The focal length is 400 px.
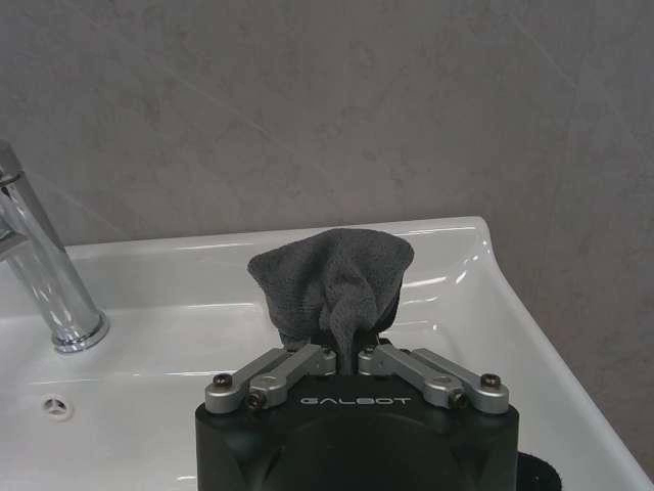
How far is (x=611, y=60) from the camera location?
13.12 inches

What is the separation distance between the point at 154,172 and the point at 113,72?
90 millimetres

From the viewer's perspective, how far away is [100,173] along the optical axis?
376mm

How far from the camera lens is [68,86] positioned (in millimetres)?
339

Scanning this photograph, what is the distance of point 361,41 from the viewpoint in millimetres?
325

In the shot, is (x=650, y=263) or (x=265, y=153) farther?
(x=650, y=263)

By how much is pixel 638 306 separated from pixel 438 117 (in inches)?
13.31

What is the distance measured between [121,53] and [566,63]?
37.5cm

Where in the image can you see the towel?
(332, 281)

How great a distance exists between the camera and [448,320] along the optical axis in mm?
366

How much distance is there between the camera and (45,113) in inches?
13.75

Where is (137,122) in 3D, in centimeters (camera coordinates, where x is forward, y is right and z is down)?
(35.4, -16.5, -11.3)

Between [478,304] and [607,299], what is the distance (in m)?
0.222

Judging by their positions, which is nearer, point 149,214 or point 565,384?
point 565,384

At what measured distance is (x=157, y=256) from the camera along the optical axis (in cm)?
39.0

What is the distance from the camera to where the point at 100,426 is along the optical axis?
0.348 meters

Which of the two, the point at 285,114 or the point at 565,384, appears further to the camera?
the point at 285,114

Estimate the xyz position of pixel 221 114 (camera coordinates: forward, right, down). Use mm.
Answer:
(351, -89, -119)
